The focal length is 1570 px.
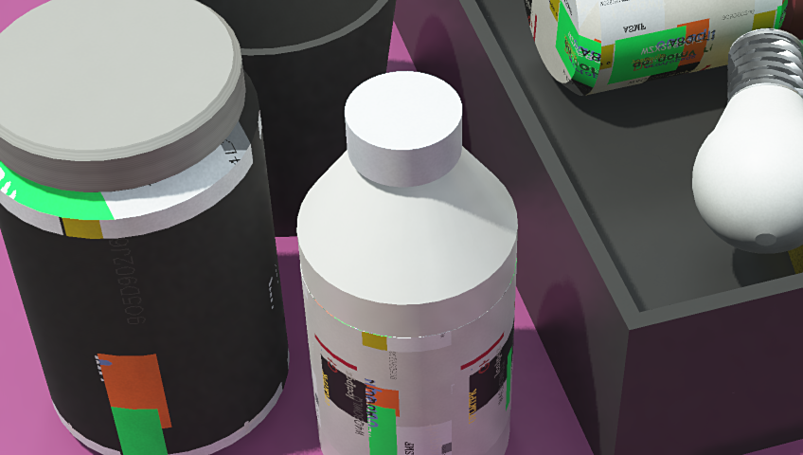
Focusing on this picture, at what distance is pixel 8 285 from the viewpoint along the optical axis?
1.782ft

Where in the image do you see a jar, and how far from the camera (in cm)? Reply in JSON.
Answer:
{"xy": [141, 223], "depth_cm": 40.8}

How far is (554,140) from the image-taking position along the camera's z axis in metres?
0.583

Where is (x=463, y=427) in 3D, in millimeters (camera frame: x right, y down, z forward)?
(18, 58, 453)

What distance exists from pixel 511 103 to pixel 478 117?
0.046 meters

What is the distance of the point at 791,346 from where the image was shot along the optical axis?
45.2 centimetres

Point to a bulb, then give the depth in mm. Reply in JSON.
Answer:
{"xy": [757, 148], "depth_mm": 480}

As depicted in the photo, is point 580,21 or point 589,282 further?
point 580,21

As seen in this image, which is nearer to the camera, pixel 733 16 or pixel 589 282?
pixel 589 282

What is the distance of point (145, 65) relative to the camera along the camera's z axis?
1.365 ft

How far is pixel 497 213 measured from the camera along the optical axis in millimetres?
420

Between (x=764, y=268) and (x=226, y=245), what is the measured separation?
20.1cm

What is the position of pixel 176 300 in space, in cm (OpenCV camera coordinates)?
(-6.2, 2.0, 43.2)

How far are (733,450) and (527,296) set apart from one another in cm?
8.6

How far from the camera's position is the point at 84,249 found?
414 millimetres

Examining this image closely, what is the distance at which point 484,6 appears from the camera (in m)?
0.640

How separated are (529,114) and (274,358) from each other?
0.359 ft

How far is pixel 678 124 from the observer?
58.7 cm

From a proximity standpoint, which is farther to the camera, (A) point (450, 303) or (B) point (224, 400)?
(B) point (224, 400)
